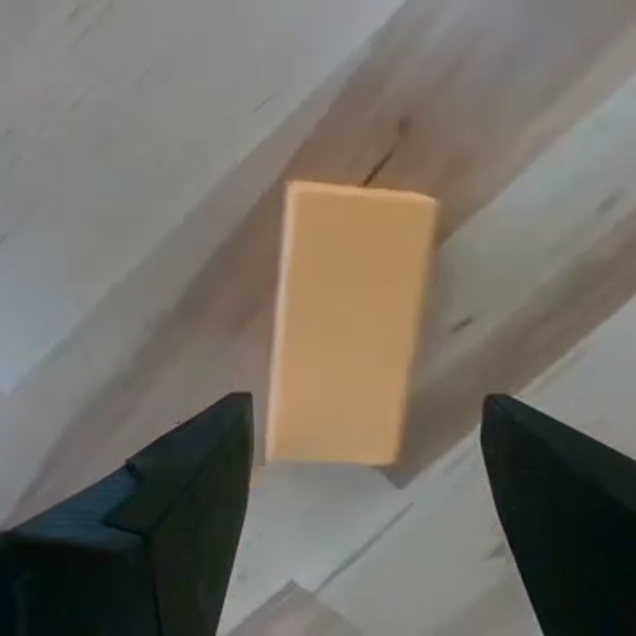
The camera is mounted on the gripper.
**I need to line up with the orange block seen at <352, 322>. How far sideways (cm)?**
0.5 to the left

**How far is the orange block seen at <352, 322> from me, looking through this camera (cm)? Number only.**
11.9

